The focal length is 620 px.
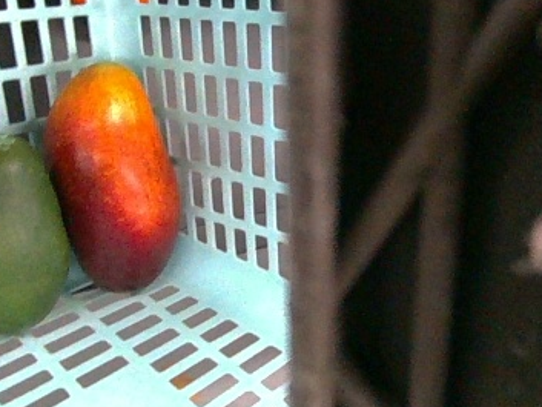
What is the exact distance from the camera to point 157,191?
29.9cm

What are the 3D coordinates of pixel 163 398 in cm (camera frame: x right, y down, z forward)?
(-4.4, 8.0, 25.8)

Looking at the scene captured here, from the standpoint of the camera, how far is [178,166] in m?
0.321

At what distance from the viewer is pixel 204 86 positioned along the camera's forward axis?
0.291 metres

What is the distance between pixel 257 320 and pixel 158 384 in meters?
0.055

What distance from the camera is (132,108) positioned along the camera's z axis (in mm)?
293

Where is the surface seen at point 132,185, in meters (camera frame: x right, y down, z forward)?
(-0.064, -0.009, 0.290)

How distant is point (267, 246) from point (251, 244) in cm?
1.1

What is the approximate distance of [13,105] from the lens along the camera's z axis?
0.299 meters

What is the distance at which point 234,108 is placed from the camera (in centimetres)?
28.4

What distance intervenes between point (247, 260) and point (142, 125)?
83mm

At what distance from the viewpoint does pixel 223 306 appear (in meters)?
0.310

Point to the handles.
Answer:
[476,169]

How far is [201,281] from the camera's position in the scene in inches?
12.76

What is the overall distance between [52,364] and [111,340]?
0.086 ft
